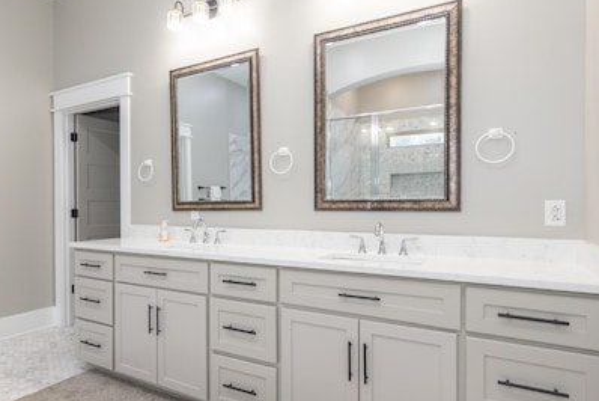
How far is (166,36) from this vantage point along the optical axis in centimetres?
305

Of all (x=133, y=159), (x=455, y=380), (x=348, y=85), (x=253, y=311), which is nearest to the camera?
(x=455, y=380)

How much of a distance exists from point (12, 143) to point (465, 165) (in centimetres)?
333

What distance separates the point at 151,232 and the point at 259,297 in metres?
1.40

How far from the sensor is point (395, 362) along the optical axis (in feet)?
5.60

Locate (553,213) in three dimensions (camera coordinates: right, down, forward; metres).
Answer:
(1.05, 0.07, 2.02)

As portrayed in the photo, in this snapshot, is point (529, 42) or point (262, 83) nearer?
point (529, 42)

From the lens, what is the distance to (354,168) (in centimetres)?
237

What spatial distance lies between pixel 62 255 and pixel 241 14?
253 cm

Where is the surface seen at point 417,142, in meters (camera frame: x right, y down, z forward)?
(0.56, -0.28, 2.26)

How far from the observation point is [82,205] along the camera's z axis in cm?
370

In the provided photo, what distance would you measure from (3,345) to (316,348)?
2.67 metres

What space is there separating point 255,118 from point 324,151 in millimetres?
505

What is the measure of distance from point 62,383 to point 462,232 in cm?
244

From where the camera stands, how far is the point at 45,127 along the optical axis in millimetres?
3533

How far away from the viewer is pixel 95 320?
2519 mm

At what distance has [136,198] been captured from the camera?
3.12 m

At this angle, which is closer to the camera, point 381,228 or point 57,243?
point 381,228

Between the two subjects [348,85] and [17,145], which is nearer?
[348,85]

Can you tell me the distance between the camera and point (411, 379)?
168 cm

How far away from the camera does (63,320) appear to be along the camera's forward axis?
3507mm

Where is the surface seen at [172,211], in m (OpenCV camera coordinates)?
(-0.92, 0.08, 2.97)

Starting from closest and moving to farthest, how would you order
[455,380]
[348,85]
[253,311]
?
[455,380]
[253,311]
[348,85]
